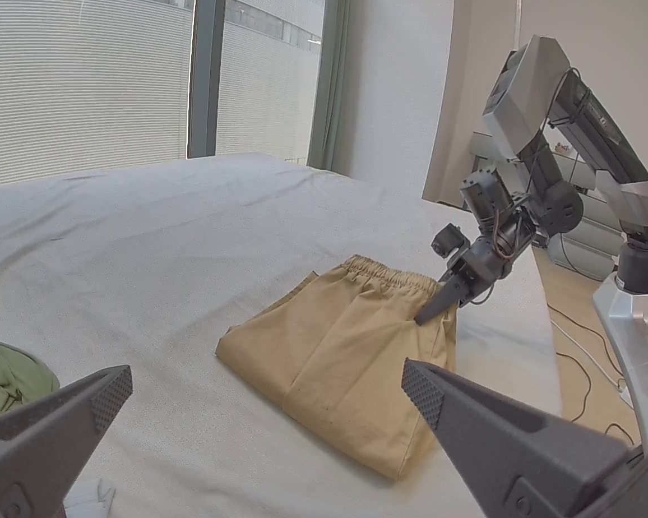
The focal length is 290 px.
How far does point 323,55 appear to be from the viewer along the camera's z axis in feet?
5.641

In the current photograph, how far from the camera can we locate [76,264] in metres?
0.375

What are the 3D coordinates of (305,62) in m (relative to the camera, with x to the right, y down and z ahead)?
(-0.079, -1.390, 1.793)

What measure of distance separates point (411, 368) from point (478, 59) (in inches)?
110.06

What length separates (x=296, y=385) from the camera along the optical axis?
0.902 feet

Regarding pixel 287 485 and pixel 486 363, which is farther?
pixel 486 363

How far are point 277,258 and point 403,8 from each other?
2030mm

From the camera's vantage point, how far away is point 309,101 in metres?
1.982

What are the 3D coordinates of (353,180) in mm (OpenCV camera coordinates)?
(139, -352, 1296)

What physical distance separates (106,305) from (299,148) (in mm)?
1983

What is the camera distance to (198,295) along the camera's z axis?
40.0cm

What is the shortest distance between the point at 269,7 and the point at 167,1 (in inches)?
26.85

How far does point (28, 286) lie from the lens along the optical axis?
29.4 centimetres

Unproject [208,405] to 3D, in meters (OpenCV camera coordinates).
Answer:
(-0.109, 0.150, 0.262)

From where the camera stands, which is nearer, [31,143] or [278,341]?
[278,341]

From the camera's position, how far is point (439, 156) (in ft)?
6.745

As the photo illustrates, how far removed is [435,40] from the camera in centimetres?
155.8

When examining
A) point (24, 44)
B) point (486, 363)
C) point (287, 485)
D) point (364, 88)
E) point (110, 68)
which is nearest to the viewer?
point (287, 485)

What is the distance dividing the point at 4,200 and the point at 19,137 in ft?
1.379

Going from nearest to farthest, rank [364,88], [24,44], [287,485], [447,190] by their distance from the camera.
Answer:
[287,485]
[24,44]
[364,88]
[447,190]

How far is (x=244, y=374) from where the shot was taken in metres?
0.301

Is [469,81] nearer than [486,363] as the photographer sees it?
No

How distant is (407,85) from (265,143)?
1.046 m
